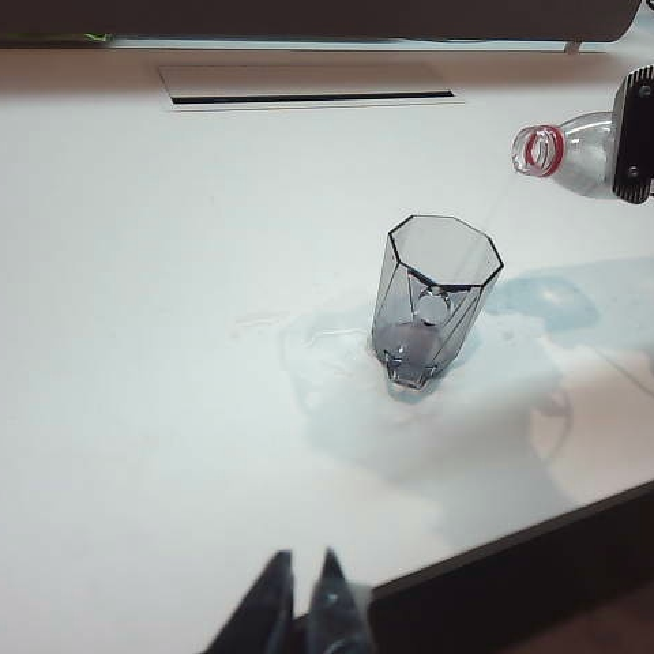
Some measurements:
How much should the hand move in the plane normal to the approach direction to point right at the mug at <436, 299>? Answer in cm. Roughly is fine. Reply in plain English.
In the gripper's frame, pointing the fingers straight at the mug at <436, 299> calls for a shift of 5 centimetres to the right and 10 centimetres down.
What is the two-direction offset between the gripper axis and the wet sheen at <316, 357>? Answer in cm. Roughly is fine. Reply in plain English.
The alignment correction needed for the wet sheen at <316, 357> in the gripper frame is 3 centimetres to the left and 17 centimetres down.
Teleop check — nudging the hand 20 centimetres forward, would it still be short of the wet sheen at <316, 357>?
yes
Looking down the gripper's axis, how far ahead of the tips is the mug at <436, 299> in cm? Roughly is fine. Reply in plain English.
The approach-axis offset between the TCP and the mug at <436, 299> is 30 centimetres.
